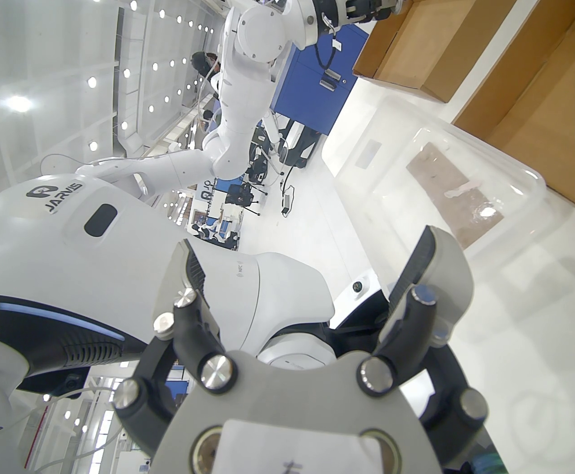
The spot at pixel (507,120) and the spot at pixel (172,112): which is further from the camera?
That's the spot at pixel (172,112).
The spot at pixel (281,276) and the spot at pixel (517,75): which is further from the camera?
That's the spot at pixel (281,276).
The spot at pixel (369,39) and the spot at pixel (86,124): which is further from the camera?
That's the spot at pixel (86,124).
